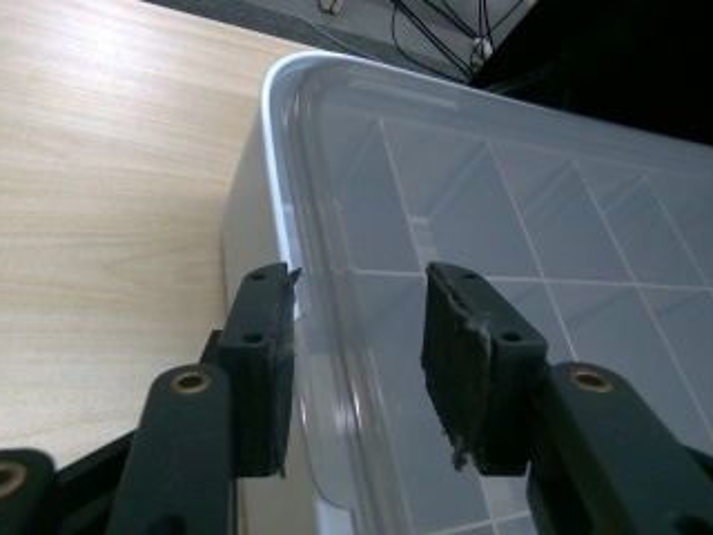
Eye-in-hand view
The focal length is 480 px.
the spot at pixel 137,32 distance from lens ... 0.243 metres
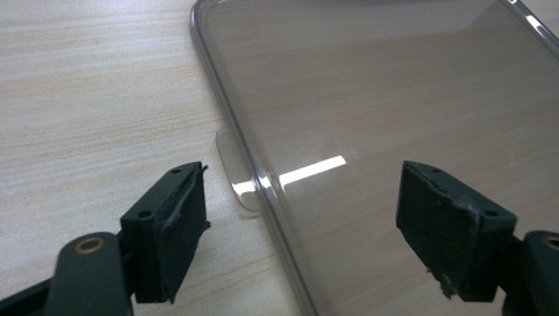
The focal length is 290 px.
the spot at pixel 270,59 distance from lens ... 0.178 metres
